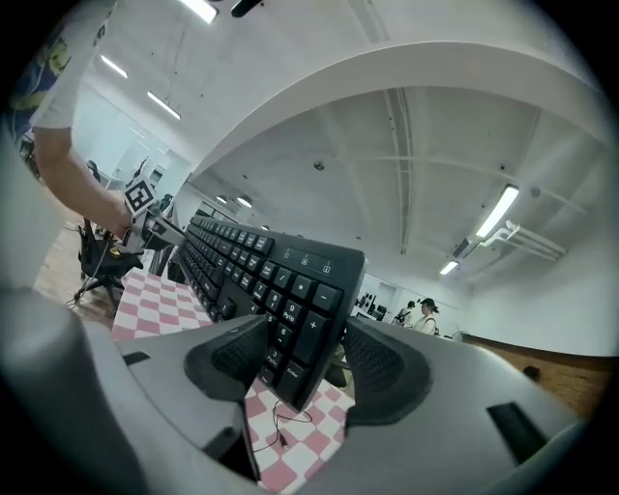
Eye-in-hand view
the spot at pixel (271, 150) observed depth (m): 3.5
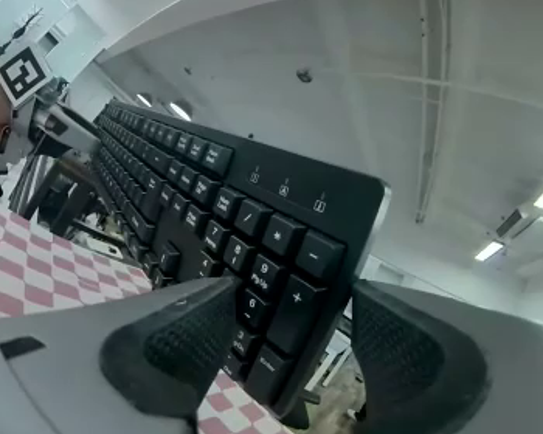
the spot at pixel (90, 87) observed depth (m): 6.0
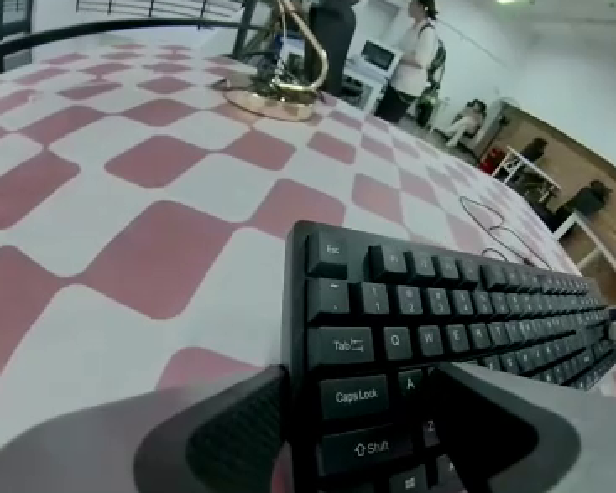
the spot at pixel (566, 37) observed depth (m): 2.3
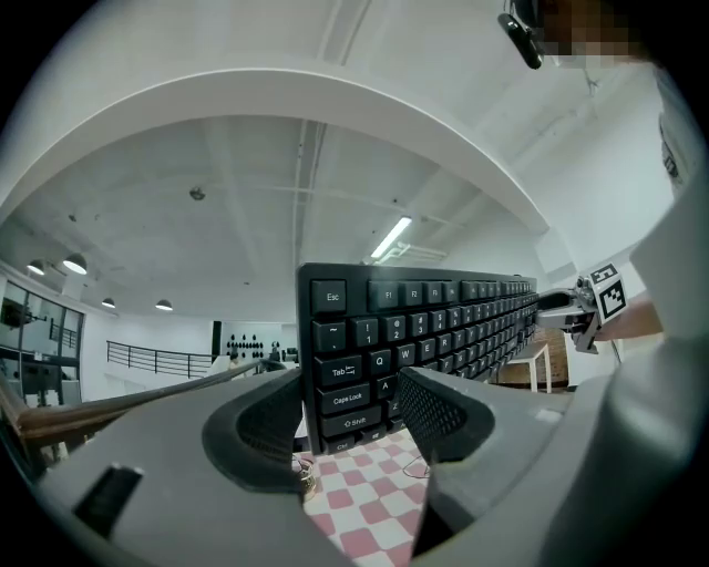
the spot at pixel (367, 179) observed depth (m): 2.3
